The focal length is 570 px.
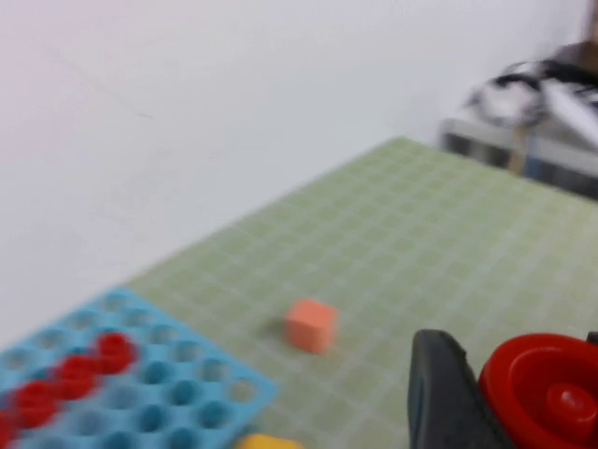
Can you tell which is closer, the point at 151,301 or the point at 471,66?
the point at 151,301

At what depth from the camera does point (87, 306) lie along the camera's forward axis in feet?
1.818

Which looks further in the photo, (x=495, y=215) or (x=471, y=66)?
(x=471, y=66)

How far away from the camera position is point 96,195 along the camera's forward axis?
0.563 meters

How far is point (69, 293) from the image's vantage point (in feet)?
1.917

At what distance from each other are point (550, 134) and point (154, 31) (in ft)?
2.555

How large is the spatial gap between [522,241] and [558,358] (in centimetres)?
69.7

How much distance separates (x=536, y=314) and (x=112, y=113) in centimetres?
48.6

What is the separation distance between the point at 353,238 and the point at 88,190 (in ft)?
1.100

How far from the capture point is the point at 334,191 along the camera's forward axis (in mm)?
850

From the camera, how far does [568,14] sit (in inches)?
54.88

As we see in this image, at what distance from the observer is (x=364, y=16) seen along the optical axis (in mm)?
783

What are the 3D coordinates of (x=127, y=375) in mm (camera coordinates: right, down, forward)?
(-136, 113, 450)

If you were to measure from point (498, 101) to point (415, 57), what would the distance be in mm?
245

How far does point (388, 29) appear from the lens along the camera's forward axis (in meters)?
0.840

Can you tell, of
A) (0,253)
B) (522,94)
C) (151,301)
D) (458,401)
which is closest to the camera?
(458,401)

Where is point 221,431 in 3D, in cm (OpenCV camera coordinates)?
(-5.8, 14.7, 42.2)

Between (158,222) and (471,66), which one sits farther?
(471,66)

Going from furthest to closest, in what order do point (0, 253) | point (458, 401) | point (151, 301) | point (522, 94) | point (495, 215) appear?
point (522, 94) > point (495, 215) > point (151, 301) > point (0, 253) > point (458, 401)

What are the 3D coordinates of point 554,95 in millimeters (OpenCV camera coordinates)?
(455, -244, 1031)

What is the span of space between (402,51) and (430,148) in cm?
19.3

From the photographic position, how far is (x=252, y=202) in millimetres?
753

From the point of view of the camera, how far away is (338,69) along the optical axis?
78.6 centimetres
